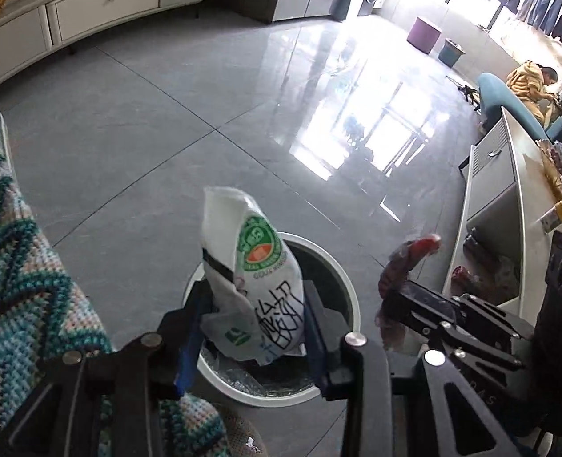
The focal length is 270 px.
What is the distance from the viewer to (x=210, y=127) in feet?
2.752

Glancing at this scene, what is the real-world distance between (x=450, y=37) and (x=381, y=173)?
3.087 m

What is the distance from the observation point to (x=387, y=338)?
6.92 inches

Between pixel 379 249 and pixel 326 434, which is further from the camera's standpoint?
pixel 379 249

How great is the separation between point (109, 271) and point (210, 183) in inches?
14.31

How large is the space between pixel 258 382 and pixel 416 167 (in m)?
1.066

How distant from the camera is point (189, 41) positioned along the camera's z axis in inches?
42.95

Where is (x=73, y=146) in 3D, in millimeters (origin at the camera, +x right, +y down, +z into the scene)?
(-660, -259, 658)

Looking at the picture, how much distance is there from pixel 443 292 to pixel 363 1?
2696 mm

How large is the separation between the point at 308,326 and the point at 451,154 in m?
1.553

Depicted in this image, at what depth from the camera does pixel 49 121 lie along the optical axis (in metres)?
0.667

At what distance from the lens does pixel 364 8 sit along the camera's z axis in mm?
2129

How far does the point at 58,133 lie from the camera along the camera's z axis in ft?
2.162

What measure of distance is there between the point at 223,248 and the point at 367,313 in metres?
0.680

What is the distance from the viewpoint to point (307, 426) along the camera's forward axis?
1.681 ft

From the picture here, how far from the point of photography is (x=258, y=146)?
0.854m

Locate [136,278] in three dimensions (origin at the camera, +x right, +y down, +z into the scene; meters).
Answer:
(-0.332, 0.120, 0.565)

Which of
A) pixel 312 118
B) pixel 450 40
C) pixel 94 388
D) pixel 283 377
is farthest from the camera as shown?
pixel 450 40

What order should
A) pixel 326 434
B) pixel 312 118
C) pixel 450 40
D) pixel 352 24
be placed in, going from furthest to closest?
pixel 450 40 > pixel 352 24 > pixel 312 118 > pixel 326 434

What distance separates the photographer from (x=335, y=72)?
1.276m

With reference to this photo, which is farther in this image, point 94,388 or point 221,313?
point 221,313

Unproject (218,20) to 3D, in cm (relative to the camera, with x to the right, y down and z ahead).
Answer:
(-34.8, -127.4, 128.9)

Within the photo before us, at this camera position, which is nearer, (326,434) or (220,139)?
(326,434)
